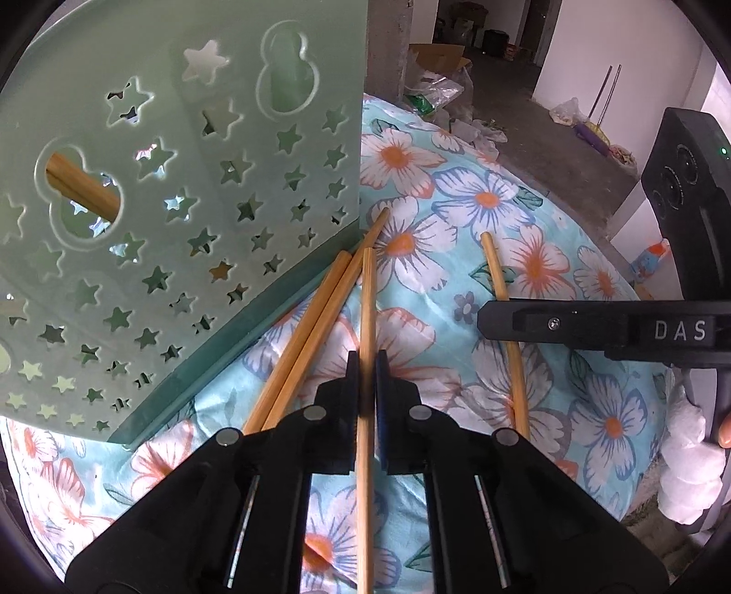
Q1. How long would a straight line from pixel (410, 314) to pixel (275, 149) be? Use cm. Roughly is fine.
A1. about 10 centimeters

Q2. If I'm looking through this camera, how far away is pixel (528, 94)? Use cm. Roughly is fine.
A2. about 183 centimeters

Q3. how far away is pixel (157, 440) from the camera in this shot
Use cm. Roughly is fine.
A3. about 9 centimeters

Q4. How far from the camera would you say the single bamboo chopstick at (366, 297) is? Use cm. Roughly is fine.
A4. about 13 centimeters

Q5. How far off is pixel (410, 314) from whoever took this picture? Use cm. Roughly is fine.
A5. about 14 centimeters

